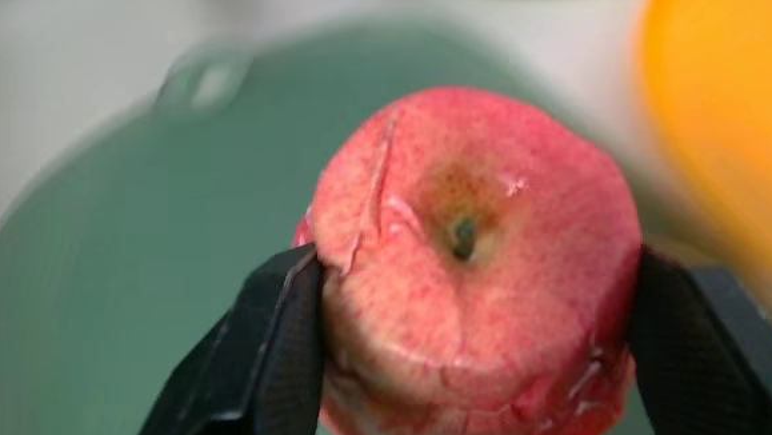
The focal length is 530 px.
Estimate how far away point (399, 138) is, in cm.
9.2
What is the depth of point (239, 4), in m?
0.250
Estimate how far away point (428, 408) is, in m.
0.077
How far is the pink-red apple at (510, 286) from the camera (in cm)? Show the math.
Real size ≈ 4.9 cm
Edges: (327, 280), (632, 290)
Size in the image = sqrt((632 - 327)^2 + (290 - 280)^2) = 305 px
Depth = focal length * real size / size in the image = 530 * 4.9 / 305 = 8.5 cm
